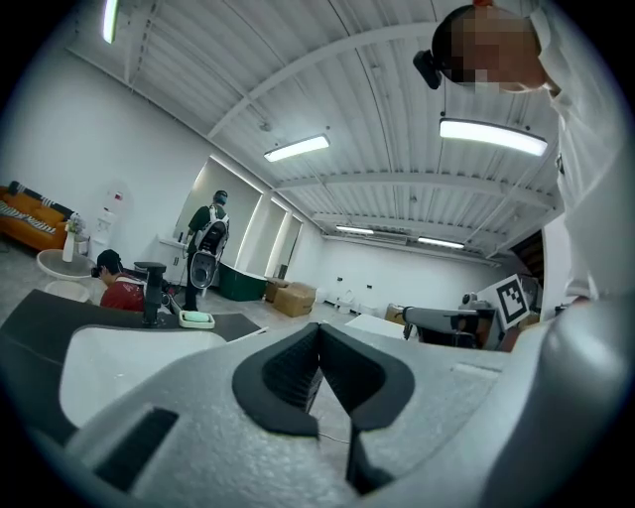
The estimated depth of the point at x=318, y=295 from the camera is 198.3 inches.
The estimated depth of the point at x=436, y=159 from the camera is 61.6 inches.
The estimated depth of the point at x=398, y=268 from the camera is 175.2 inches.
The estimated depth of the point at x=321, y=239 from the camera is 219.0 inches.
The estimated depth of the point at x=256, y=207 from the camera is 140.7 inches.
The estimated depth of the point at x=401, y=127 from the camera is 53.4 inches.
